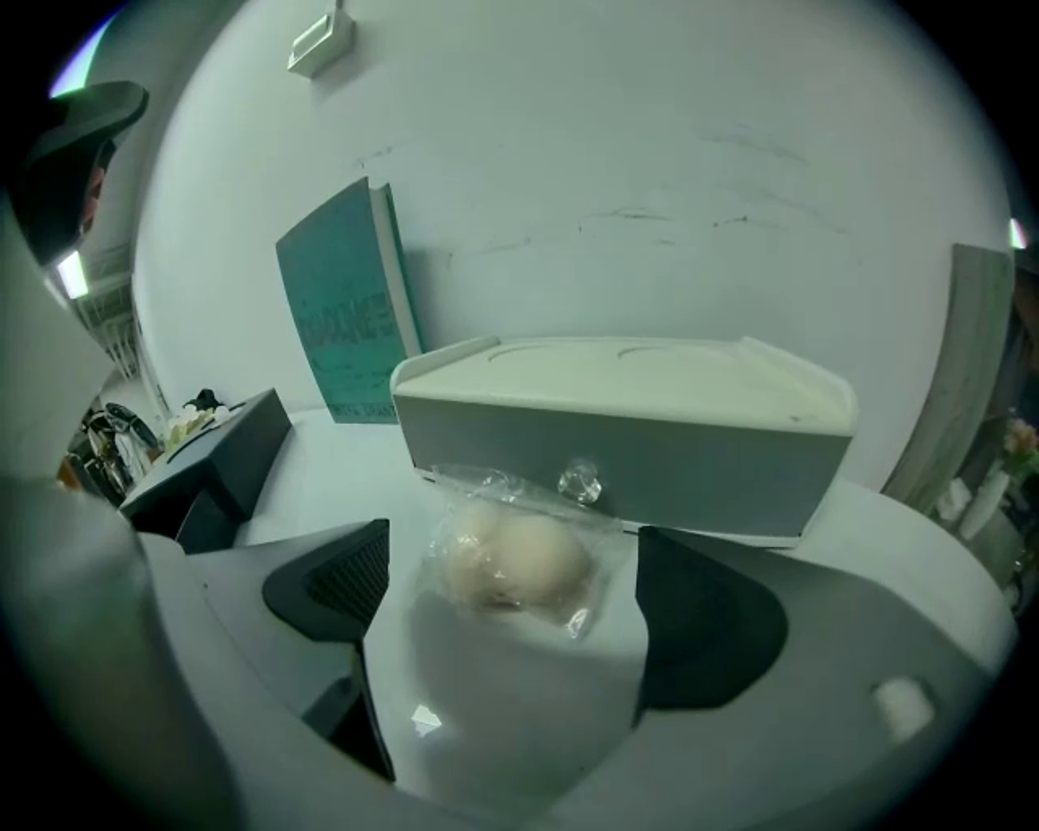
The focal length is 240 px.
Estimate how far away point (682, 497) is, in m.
0.09
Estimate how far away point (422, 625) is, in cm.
8.7
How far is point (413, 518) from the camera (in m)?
0.14
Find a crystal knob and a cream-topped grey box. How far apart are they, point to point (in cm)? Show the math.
Crystal knob: at (580, 479), depth ≈ 10.5 cm
Cream-topped grey box: at (627, 429), depth ≈ 9.1 cm
Gap in the image plane ≈ 2.8 cm
Depth gap = 10.5 - 9.1 = 1.4 cm
Straight-line distance = √(gap in the image plane² + depth gap²) = √(2.8² + 1.4²) = 3.1 cm
